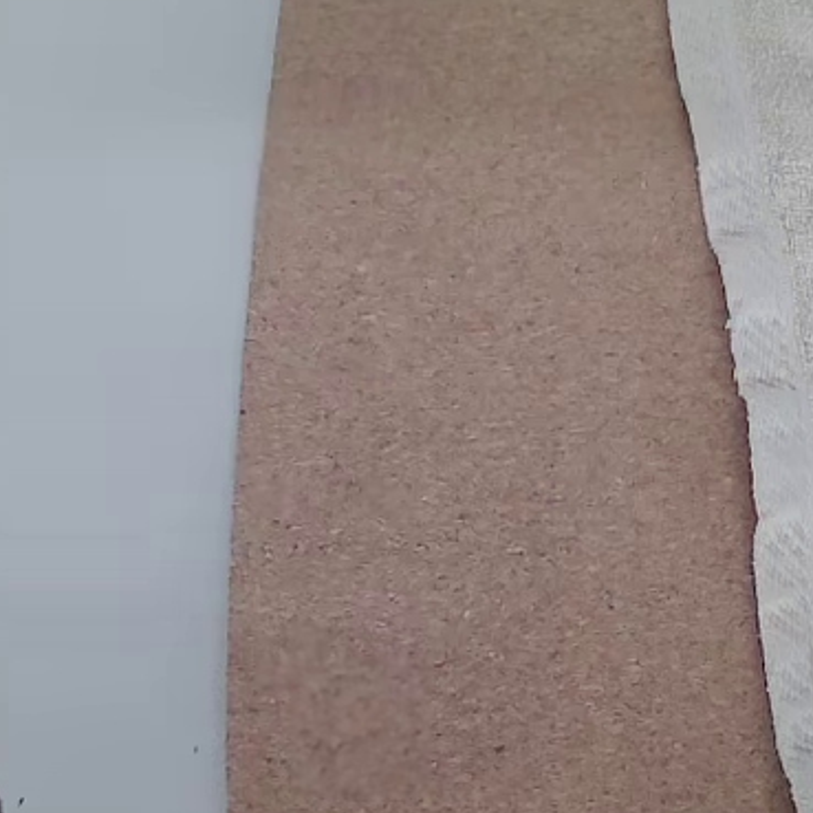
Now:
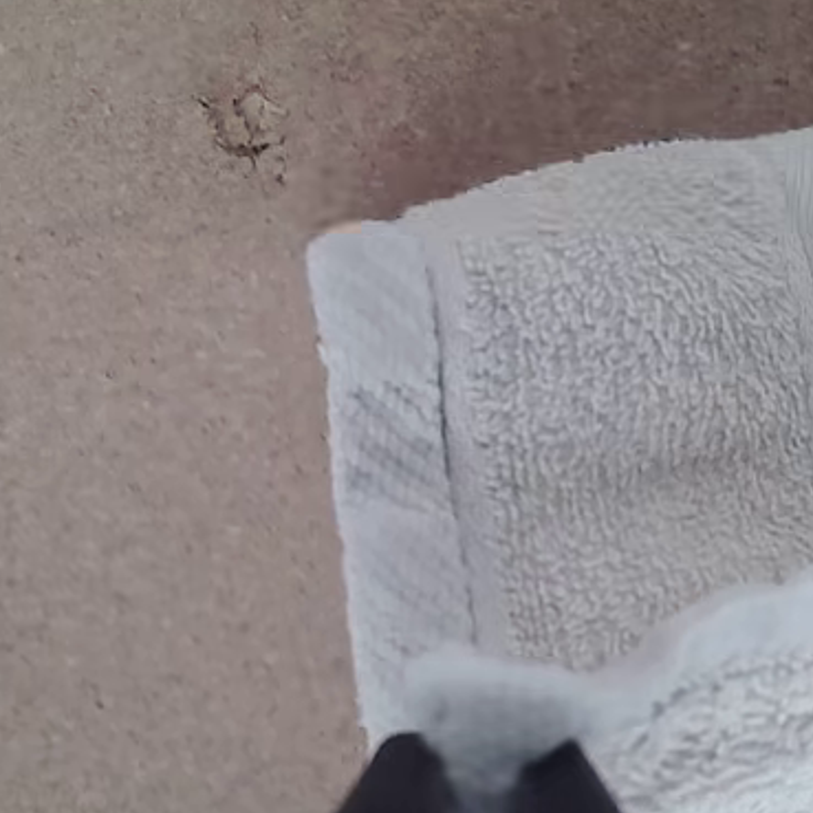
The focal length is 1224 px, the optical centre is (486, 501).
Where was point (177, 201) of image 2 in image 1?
[694, 256]
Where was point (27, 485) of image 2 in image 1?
[572, 430]
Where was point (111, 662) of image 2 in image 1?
[624, 568]
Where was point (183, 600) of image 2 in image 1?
[686, 526]
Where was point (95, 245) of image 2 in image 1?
[636, 275]
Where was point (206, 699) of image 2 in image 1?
[695, 603]
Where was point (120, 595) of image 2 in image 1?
[637, 518]
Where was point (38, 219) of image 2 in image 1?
[593, 249]
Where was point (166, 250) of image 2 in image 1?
[687, 286]
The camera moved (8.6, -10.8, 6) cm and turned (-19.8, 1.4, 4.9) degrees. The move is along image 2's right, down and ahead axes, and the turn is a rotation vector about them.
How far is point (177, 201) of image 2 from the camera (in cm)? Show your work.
In image 1: (694, 256)
Lens distortion: too large to triangulate
Depth ≈ 19.2 cm
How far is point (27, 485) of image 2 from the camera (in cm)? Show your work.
In image 1: (572, 430)
Lens distortion: too large to triangulate
Depth ≈ 19.6 cm
